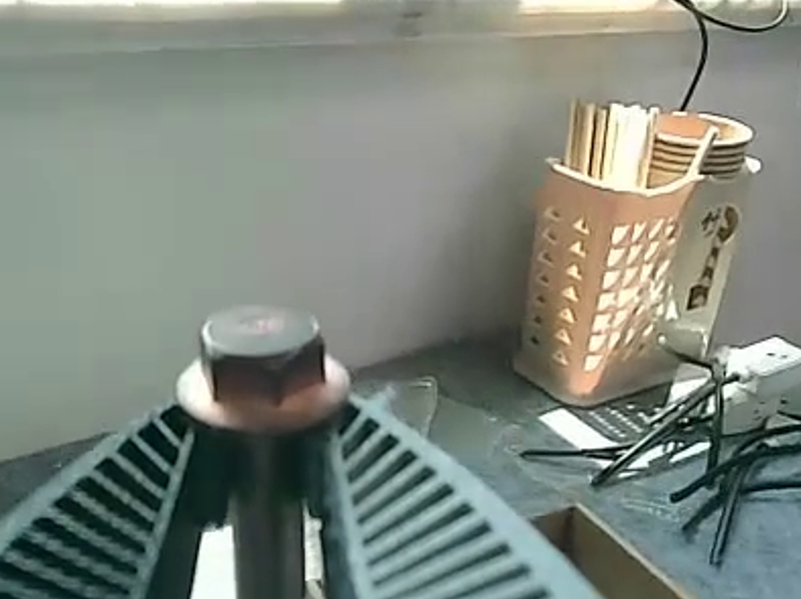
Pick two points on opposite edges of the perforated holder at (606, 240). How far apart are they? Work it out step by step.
True size ≈ 9.1 cm
Opposite edges: (532, 277), (667, 295)
Size in pixels = √((667 - 532)² + (295 - 277)²) = 136 px
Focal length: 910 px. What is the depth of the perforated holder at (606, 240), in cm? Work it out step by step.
Depth = focal length · true size / size in pixels = 910 · 9.1 / 136 = 60.9 cm
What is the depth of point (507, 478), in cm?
54.5
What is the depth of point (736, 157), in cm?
60.1
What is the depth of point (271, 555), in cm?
12.1
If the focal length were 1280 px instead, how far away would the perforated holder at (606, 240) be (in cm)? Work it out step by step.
Depth = focal length · true size / size in pixels = 1280 · 9.1 / 136 = 85.6 cm
